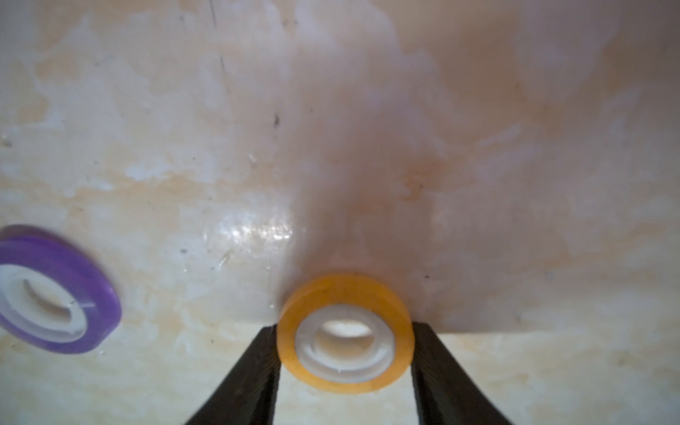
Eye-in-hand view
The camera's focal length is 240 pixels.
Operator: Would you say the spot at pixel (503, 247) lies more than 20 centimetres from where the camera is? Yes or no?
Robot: No.
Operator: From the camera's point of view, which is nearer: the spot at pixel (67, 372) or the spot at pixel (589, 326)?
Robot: The spot at pixel (589, 326).
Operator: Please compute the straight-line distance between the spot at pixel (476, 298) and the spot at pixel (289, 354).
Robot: 7.6 centimetres.
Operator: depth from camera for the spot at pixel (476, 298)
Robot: 9.5 centimetres.
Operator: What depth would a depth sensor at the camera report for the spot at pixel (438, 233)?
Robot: 8.6 centimetres.
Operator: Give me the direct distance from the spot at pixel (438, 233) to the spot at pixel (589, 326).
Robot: 7.5 centimetres.
